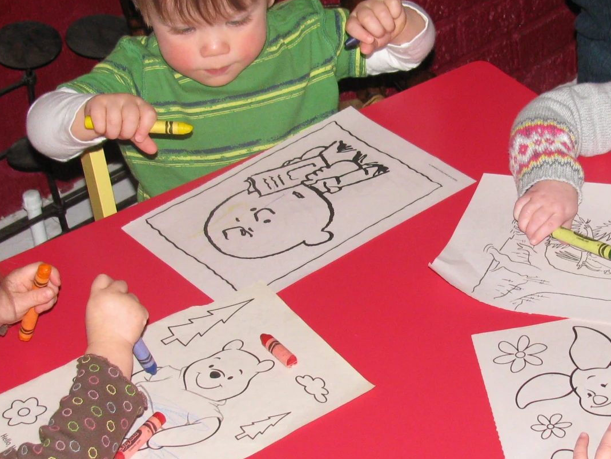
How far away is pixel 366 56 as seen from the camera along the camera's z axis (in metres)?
1.60

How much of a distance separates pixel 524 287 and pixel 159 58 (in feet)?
2.24

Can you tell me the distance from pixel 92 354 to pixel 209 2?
0.56 meters

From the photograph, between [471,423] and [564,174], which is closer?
[471,423]

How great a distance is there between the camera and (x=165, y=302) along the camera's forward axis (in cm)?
114

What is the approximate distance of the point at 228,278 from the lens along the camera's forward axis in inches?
45.6

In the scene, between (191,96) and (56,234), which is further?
(56,234)

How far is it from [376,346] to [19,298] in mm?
386

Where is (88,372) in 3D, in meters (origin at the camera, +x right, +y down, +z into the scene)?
(-0.20, 0.13, 1.01)

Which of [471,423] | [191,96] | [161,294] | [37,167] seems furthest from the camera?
[37,167]

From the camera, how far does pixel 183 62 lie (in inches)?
57.7

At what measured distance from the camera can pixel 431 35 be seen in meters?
1.61

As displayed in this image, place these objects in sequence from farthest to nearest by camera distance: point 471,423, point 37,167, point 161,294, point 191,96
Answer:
1. point 37,167
2. point 191,96
3. point 161,294
4. point 471,423

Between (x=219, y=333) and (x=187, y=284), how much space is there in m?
0.10

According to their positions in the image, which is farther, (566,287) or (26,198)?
(26,198)

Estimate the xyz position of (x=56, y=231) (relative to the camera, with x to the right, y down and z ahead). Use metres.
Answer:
(-0.51, 0.01, 2.23)

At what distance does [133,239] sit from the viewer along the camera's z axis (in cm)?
124

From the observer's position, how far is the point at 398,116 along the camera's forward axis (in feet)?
4.51

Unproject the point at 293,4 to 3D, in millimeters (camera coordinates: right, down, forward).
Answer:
(-17, -331, 1617)

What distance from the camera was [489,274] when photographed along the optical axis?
1110mm

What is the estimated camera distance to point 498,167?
127cm

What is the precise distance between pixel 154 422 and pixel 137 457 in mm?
36

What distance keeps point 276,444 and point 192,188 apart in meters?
0.44
